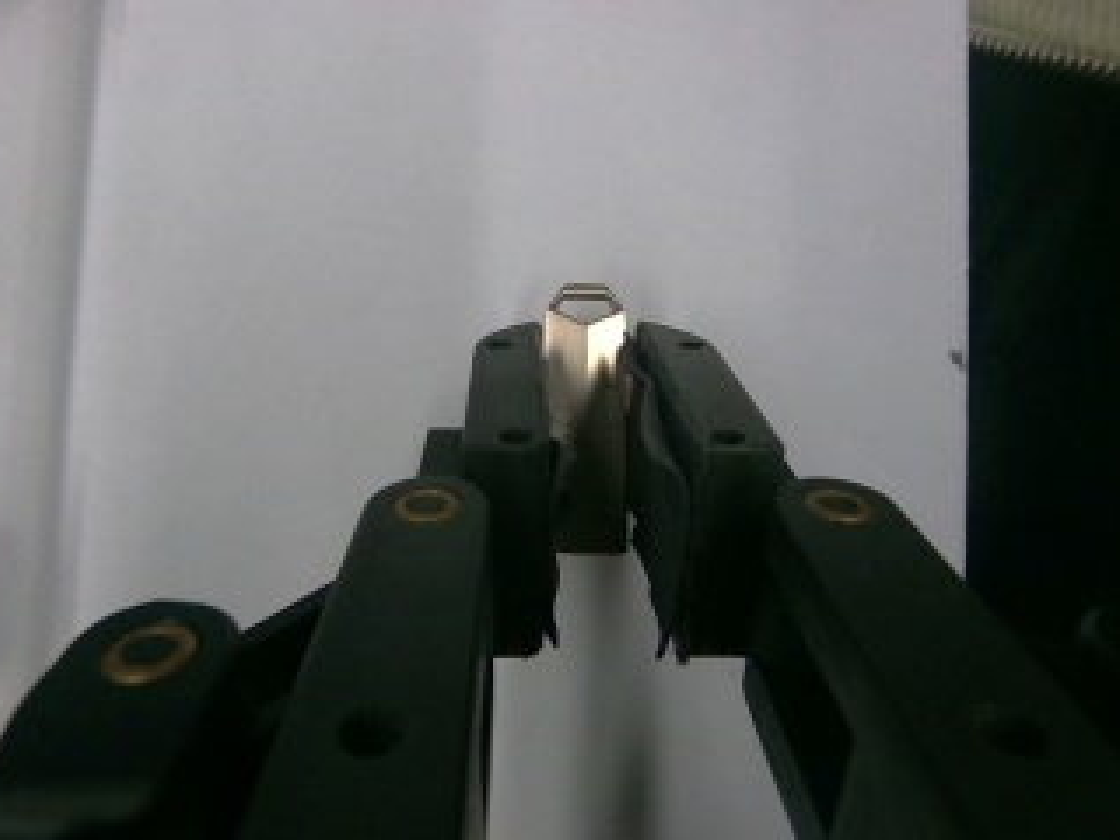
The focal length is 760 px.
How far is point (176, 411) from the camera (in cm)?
12.3
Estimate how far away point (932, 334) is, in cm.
12.2
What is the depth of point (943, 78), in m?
0.125
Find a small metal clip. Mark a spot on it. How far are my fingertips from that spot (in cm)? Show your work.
Where the fingertips would meet: at (603, 433), depth ≈ 11.2 cm
Small metal clip: at (582, 337), depth ≈ 9.8 cm
Ahead = object depth - fingertip depth = 9.8 - 11.2 = -1.4 cm
Right of the fingertips ≈ -0.4 cm
Down from the fingertips ≈ -1.3 cm
Straight-line distance = √(ahead² + right² + down²) = √((-1.4)² + (-0.4)² + (-1.3)²) = 2.0 cm
